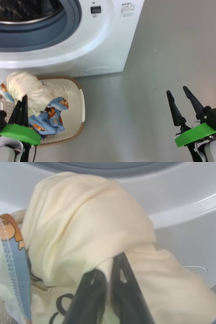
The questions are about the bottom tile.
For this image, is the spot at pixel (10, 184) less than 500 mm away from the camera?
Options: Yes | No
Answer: Yes
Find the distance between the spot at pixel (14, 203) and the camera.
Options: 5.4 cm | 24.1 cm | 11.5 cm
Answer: 24.1 cm
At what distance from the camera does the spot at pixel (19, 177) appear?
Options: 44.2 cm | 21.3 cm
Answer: 21.3 cm
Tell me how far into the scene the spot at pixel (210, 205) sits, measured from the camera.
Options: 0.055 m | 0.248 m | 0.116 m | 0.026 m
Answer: 0.248 m
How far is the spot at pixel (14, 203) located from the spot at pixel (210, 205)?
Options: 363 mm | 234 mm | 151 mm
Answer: 234 mm
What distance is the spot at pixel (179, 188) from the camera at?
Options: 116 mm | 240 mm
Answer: 240 mm
